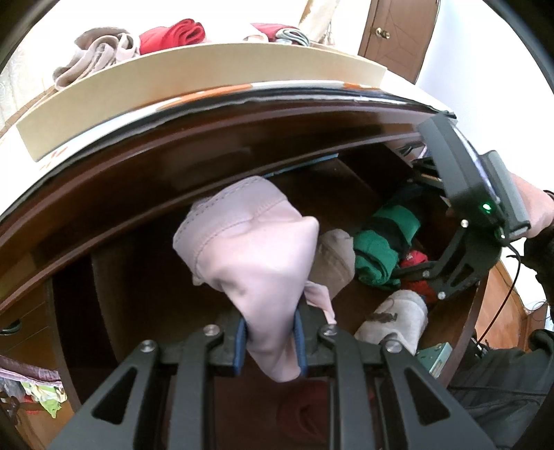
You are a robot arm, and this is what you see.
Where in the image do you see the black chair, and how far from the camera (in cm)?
I can't see the black chair here.
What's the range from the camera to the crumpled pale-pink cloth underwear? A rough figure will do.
about 9 cm
